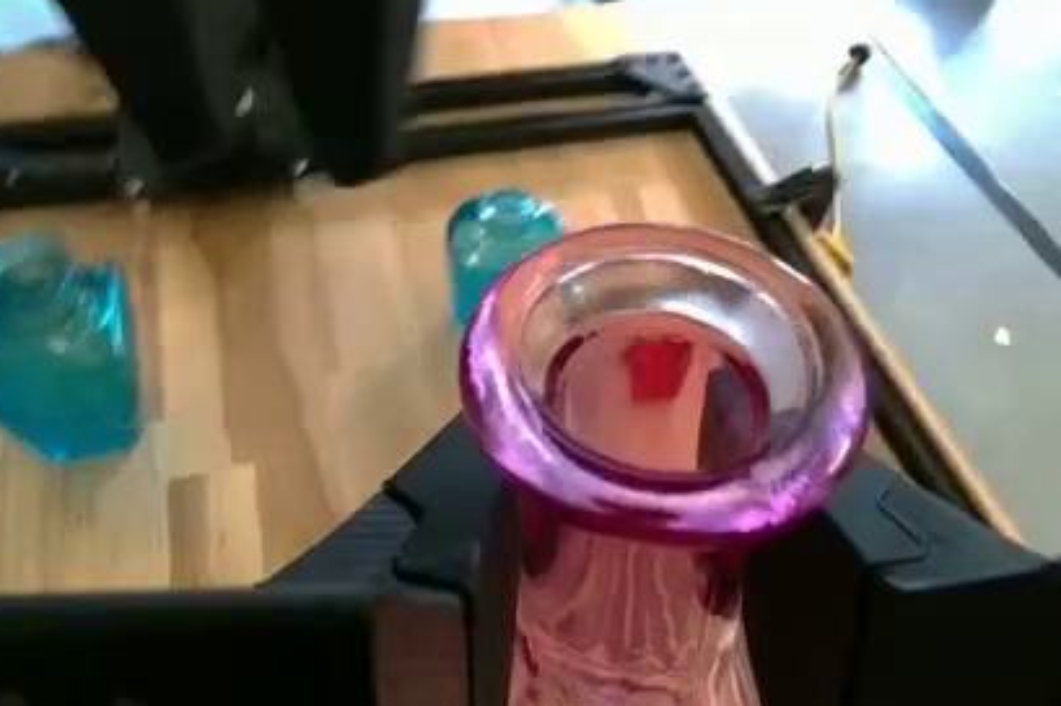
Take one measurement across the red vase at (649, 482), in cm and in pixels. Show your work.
Real size ≈ 2.8 cm
Endpoints: (509, 482), (834, 482)
Size in pixels = 834 − 509 = 325 px
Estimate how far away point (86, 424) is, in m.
0.414
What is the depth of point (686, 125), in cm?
68.6
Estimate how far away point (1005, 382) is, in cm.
167.9
